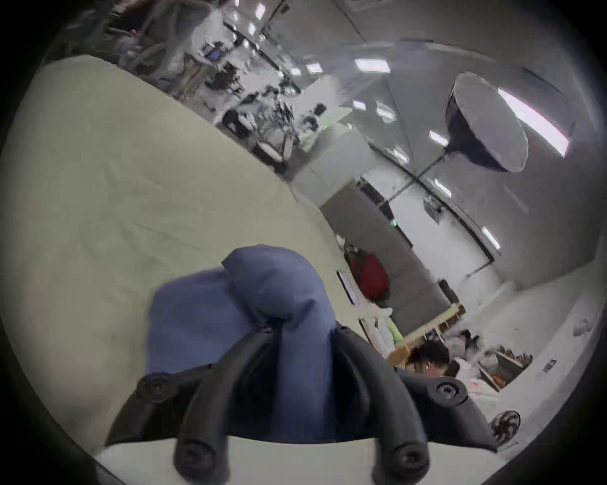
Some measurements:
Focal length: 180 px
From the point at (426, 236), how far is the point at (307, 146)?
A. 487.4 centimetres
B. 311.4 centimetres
A. 487.4 centimetres
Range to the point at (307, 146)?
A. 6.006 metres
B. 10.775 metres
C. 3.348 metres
C. 3.348 metres
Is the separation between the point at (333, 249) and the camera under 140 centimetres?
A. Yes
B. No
A. Yes
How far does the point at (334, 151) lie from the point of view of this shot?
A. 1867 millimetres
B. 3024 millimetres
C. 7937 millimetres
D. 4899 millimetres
B. 3024 millimetres
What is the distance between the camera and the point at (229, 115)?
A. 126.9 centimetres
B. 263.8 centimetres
B. 263.8 centimetres
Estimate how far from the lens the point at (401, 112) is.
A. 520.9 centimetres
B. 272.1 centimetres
A. 520.9 centimetres
